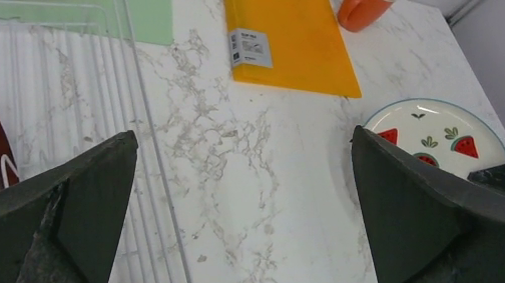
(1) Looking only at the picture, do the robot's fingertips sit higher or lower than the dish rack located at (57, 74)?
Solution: lower
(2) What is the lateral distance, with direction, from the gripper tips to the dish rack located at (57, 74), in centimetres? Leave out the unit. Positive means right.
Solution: -23.3
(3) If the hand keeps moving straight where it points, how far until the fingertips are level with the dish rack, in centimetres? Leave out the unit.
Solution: 24.6
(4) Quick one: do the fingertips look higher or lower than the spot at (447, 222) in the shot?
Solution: higher
